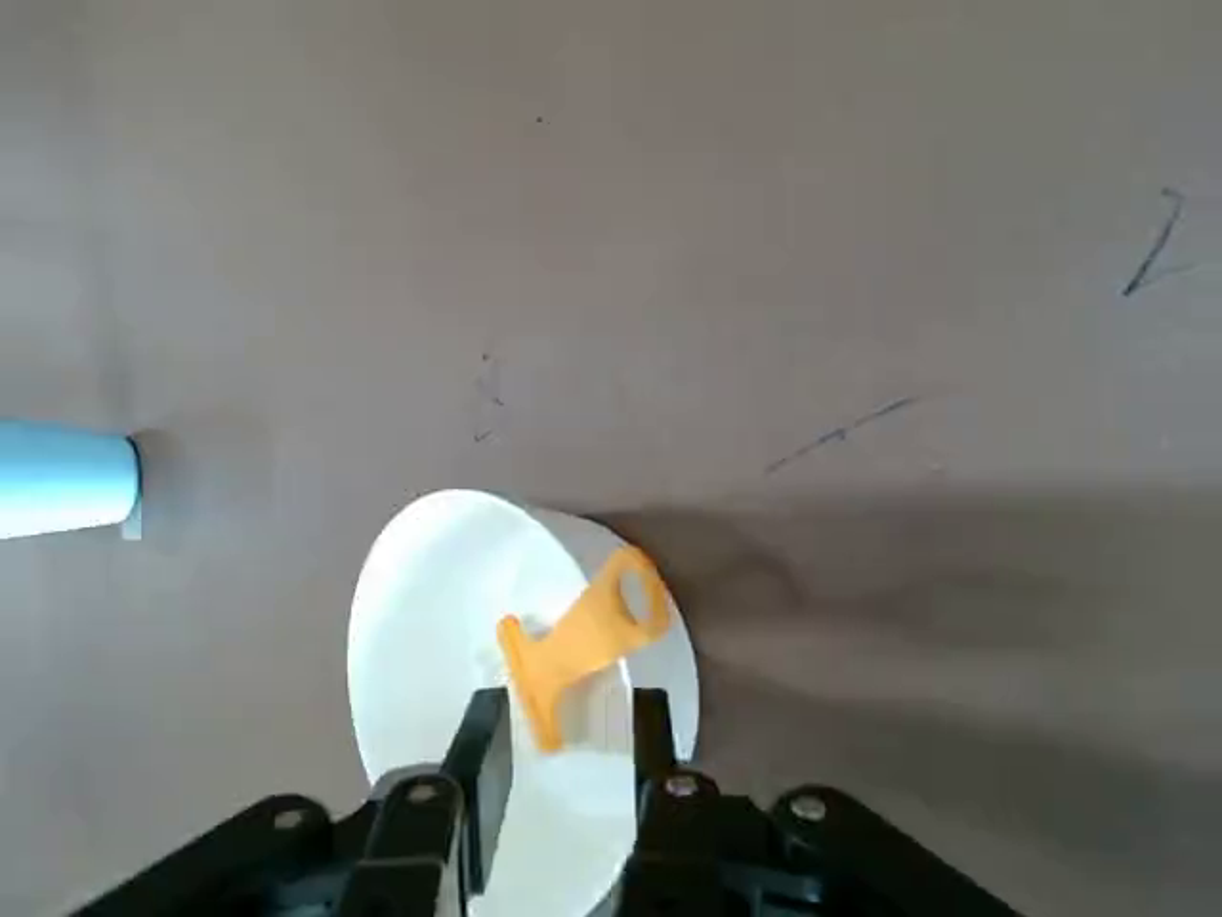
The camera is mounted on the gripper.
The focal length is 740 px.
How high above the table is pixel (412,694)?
3.5 centimetres

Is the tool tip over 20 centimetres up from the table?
no

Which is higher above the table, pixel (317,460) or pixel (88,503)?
pixel (88,503)

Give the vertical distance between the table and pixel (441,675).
2.7 centimetres

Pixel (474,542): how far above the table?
2.7 centimetres

